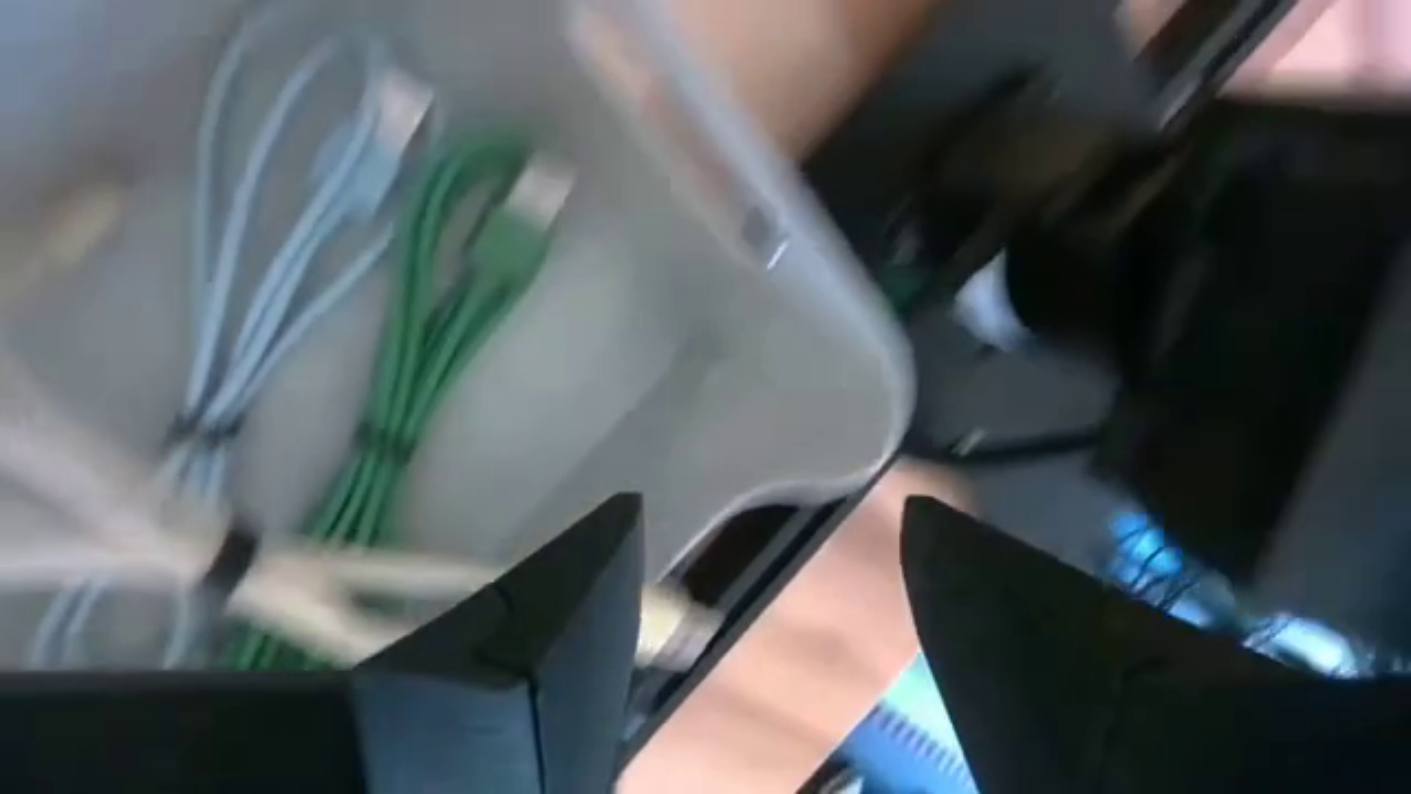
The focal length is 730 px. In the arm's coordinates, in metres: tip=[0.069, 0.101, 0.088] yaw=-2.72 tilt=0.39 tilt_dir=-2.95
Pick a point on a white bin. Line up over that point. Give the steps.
White bin: pixel (688, 376)
Going straight down, the gripper lands at: (608, 314)
Error right in the image ≈ 0.020 m
Error up in the image ≈ -0.018 m
Image right, in the arm's axes = (cos(yaw), sin(yaw)) = (cos(-2.72), sin(-2.72)) = (-0.912, -0.409)
Image up, in the arm's axes = (-sin(yaw), cos(yaw)) = (0.409, -0.912)
Move = error right × image right + error up × image up = 0.020 × (-0.912, -0.409) + (-0.018) × (0.409, -0.912) = (-0.026, 0.008) m
Goal = tip + move = (0.069, 0.101) + (-0.026, 0.008) = (0.043, 0.109) m
Length of the move = √((-0.026)² + 0.008²) = 0.027 m
Lined up before the move (within 0.02 m)? 0.027 ≥ 0.02, so no
